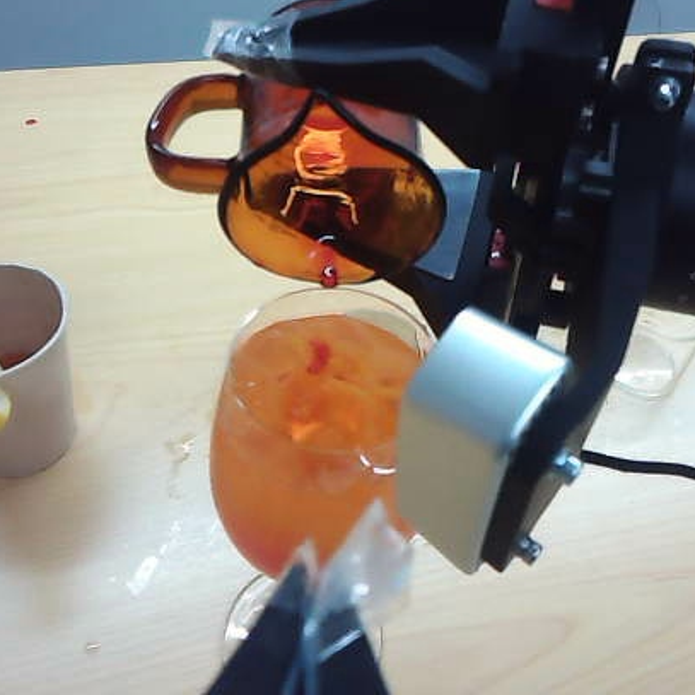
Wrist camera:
Along the approach axis only, how far from the fingertips to the goblet at (x=315, y=441)? A rough figure will do. Use a full sentence. In the gripper's forward direction, the gap from the tips to the goblet at (x=315, y=441) measures 108 mm.
What about the measuring cup at (x=325, y=175), within 100 mm of the jaw tips? True or false? False
